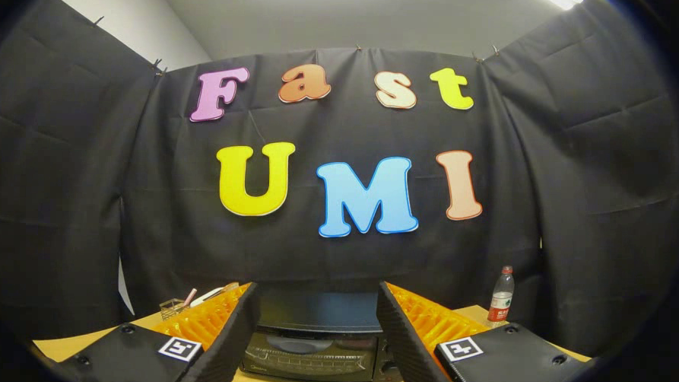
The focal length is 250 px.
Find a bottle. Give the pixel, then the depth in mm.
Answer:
(500,297), 479 mm

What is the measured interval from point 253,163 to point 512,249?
1.12 metres

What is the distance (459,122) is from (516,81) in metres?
0.49

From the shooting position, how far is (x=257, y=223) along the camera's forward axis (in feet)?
2.73

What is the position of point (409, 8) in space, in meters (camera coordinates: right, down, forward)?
(0.549, -1.522, 1.238)

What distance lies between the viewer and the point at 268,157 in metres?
0.90

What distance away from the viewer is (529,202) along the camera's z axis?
2.673ft

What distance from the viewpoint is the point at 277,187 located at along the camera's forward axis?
86.6cm

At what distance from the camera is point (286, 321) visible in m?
0.38

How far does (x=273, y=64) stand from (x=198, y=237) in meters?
0.98

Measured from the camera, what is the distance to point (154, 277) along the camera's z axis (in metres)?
0.72

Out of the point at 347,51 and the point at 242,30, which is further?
the point at 242,30

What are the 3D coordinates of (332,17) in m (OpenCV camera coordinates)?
(-0.024, -1.484, 1.375)

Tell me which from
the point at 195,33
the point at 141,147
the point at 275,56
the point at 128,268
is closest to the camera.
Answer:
the point at 128,268

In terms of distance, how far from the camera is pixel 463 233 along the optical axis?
0.84 metres

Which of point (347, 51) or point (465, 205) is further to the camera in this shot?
point (347, 51)

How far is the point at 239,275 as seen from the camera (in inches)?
30.66

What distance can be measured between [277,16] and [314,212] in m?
1.73
